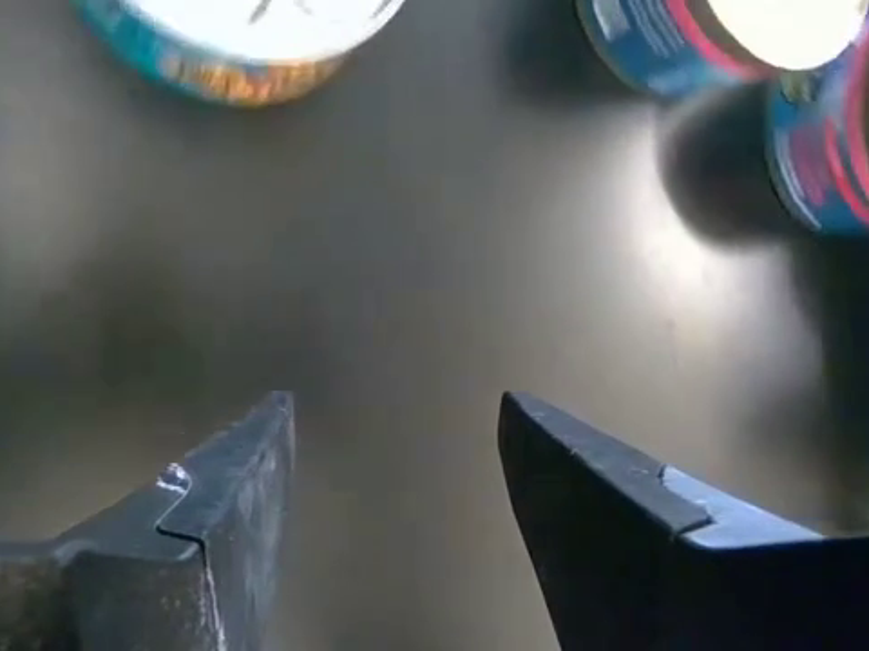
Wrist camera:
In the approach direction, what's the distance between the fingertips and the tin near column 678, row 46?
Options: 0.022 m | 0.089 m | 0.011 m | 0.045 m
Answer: 0.089 m
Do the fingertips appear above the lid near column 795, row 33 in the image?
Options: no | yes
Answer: no
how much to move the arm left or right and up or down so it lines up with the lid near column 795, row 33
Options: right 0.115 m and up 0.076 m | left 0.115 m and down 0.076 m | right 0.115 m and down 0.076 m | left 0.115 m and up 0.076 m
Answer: right 0.115 m and up 0.076 m
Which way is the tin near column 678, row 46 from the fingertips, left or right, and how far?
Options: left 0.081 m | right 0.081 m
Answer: right 0.081 m
